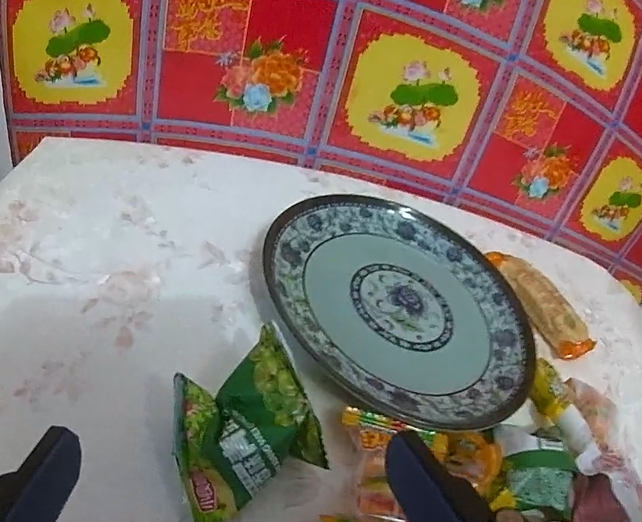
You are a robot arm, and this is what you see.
[request] which one closer to camera, the white floral tablecloth @ <61, 291> or the spot at <170, 512>?
A) the white floral tablecloth @ <61, 291> B) the spot at <170, 512>
[reply] B
[request] Checking: how far is the blue-patterned plate @ <401, 311> from my camera right now?
A) 9 in B) 6 in
[reply] A
[request] From the camera, how far is the spot at <292, 444>?
A) 5 in B) 10 in
[reply] A
